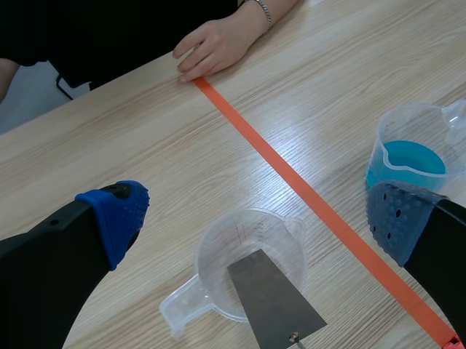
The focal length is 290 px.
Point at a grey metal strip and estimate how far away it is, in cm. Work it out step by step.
Pixel: (272, 299)
Edges: (245, 313), (293, 286)
Size in the image = √((293 - 245)² + (313 - 286)²) = 55 px
Physical size ≈ 4.2 cm
Depth = focal length · physical size / size in the image = 290 · 4.2 / 55 = 22.1 cm
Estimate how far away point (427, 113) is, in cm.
30.2
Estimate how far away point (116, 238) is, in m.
0.10
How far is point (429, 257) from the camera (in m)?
0.08
